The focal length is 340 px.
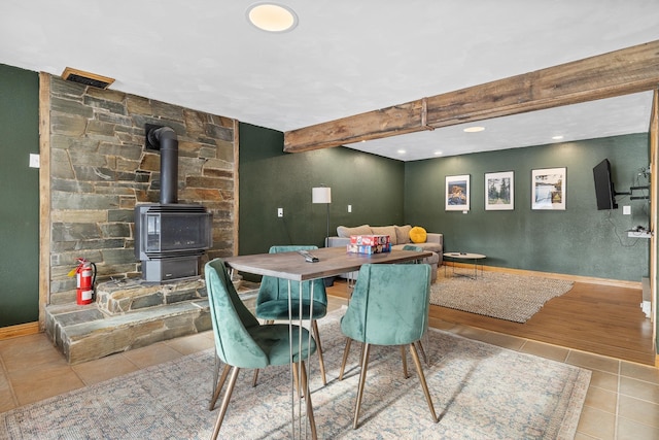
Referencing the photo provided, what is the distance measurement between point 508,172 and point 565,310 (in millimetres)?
3316

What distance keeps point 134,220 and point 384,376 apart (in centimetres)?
299

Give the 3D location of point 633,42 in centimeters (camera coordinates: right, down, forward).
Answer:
(219, -127, 247)

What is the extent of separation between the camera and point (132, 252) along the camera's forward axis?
3668 millimetres

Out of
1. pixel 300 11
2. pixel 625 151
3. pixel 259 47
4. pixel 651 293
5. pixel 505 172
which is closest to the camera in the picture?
pixel 300 11

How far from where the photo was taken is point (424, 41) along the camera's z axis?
98.5 inches

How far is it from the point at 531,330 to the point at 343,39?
3160 millimetres

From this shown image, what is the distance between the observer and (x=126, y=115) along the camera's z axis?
3643mm

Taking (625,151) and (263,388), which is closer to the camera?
(263,388)

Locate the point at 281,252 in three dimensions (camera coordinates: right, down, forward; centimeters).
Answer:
(-36, 25, 258)

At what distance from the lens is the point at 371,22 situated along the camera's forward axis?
2.25m

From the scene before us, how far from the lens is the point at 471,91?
332 centimetres

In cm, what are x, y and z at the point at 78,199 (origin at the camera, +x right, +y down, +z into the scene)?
(-242, -20, 333)

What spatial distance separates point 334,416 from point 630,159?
6.20 metres

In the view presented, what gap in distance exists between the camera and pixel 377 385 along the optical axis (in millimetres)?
2256

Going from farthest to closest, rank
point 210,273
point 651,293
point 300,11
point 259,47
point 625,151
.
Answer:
point 625,151, point 651,293, point 259,47, point 300,11, point 210,273

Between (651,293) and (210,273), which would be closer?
(210,273)

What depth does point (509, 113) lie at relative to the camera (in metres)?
3.20

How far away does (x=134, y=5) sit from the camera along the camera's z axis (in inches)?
82.2

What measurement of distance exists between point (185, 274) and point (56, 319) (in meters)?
1.10

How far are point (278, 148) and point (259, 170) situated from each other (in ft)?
1.59

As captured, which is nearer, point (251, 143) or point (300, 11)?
point (300, 11)

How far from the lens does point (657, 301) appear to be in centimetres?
268
